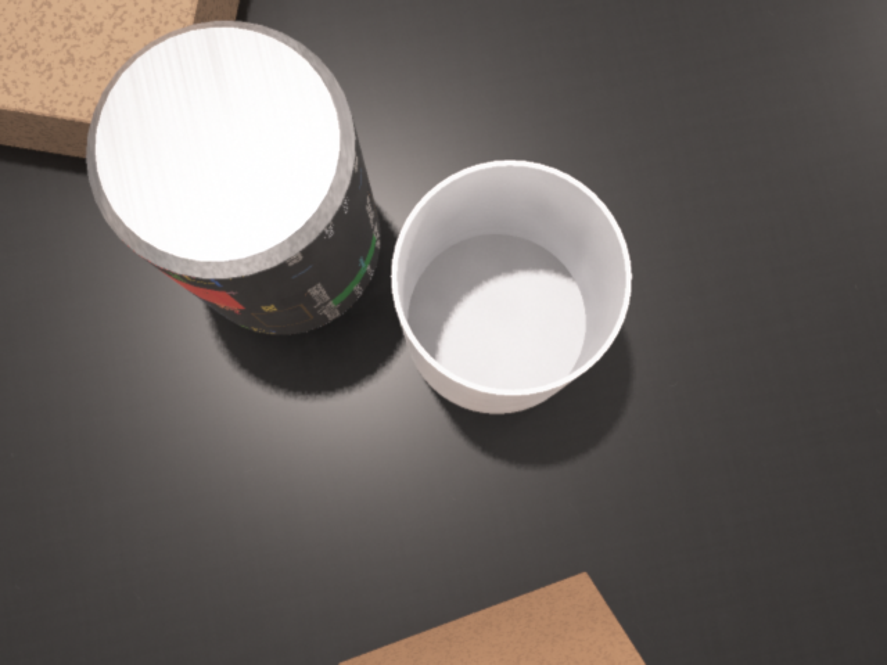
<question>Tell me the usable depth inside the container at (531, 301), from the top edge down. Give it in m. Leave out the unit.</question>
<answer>0.081</answer>
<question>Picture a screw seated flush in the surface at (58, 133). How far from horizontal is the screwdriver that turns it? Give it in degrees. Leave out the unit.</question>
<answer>0</answer>
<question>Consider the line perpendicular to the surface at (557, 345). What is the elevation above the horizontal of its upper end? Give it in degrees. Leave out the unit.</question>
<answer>90</answer>
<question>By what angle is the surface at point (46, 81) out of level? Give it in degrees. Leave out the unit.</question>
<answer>0</answer>
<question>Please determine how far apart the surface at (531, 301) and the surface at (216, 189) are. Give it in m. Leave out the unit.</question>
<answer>0.143</answer>
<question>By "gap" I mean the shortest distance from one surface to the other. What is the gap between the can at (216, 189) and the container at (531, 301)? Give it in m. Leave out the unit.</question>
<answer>0.015</answer>
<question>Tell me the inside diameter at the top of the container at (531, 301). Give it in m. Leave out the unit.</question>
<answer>0.068</answer>
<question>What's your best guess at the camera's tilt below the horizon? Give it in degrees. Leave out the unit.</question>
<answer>81</answer>
